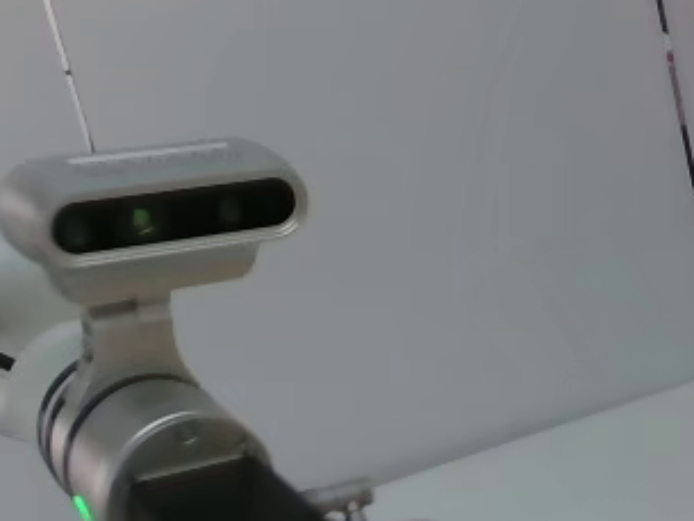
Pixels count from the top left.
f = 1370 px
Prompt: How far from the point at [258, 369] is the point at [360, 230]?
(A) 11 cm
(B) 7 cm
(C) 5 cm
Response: A

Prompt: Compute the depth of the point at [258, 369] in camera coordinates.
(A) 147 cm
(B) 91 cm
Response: B

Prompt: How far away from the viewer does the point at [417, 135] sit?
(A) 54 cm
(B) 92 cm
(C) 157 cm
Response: B

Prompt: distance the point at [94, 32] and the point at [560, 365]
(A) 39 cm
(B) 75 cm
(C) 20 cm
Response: A

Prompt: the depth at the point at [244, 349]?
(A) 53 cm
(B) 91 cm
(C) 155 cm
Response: B

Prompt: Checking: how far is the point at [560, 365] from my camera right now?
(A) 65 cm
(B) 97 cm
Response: B

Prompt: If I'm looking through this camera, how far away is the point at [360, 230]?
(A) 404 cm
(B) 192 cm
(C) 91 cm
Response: C

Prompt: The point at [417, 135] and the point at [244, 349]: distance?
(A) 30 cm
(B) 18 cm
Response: B

